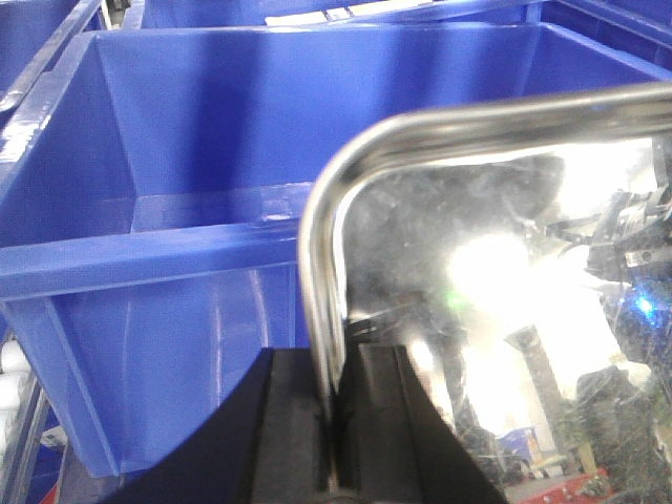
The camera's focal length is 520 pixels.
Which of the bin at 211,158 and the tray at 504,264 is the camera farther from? The bin.
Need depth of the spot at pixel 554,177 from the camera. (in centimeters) 14.3 cm.
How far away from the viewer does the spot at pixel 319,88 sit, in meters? 0.523 m.
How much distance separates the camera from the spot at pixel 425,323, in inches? 5.6 in.
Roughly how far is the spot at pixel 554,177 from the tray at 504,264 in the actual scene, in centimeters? 2.7 cm.
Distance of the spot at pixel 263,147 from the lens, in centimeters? 54.8 cm.
